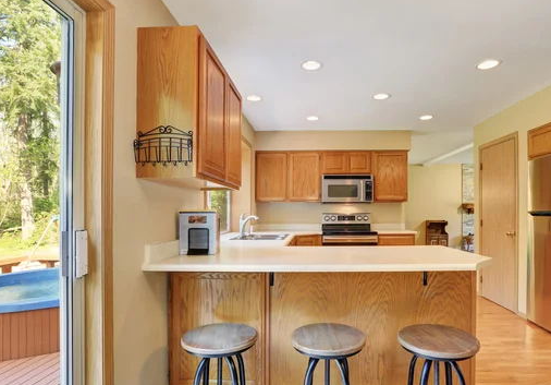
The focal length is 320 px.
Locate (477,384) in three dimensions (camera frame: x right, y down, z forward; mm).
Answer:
(1356, 1287, 2053)

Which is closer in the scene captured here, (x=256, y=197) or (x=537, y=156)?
(x=537, y=156)

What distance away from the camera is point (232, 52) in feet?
8.00

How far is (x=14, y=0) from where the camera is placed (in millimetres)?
1062

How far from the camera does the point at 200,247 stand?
6.66ft

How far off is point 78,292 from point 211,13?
5.45 feet

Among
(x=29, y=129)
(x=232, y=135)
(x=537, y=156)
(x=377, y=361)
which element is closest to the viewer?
(x=29, y=129)

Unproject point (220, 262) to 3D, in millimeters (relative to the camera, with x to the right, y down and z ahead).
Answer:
(-286, 367, 1682)

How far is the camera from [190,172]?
5.17 ft

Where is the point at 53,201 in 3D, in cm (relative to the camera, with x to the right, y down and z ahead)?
(-82, 3, 122)

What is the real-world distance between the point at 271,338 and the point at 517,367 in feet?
6.35

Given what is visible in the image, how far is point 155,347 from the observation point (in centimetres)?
171

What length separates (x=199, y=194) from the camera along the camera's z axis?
2.52 meters

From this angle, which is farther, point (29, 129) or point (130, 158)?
point (130, 158)

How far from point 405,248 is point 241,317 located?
3.99ft

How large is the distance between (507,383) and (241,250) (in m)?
2.01

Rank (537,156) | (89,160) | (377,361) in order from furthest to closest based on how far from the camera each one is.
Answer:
(537,156)
(377,361)
(89,160)

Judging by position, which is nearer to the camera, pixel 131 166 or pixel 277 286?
pixel 131 166

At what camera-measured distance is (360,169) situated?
4.69m

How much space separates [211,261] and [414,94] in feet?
8.64

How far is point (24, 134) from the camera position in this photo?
1.09 metres

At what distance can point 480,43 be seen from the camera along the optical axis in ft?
7.30

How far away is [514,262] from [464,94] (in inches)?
75.6
